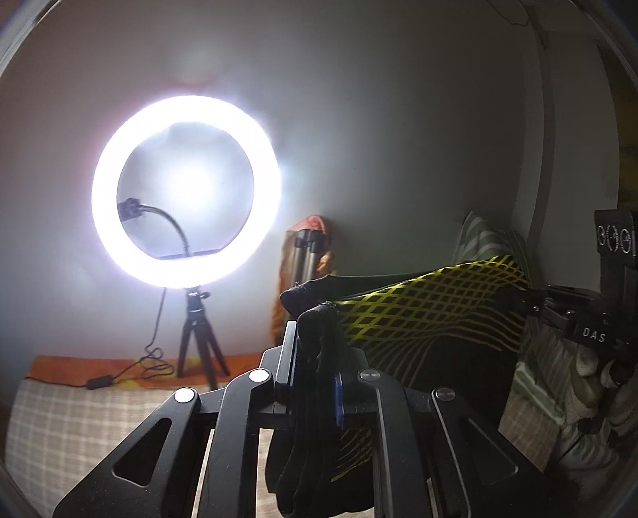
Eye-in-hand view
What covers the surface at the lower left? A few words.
A checked cloth
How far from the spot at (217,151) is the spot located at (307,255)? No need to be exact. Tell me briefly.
Roughly 229 millimeters.
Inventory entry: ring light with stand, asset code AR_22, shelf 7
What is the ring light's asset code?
AR_22
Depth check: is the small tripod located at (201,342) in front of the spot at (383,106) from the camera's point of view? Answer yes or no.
yes
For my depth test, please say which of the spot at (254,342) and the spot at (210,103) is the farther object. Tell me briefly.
Probably the spot at (254,342).
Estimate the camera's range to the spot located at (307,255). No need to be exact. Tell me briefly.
Approximately 428 millimeters.
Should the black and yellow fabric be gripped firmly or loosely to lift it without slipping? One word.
Firmly
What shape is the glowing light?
The glowing light is a round ring.
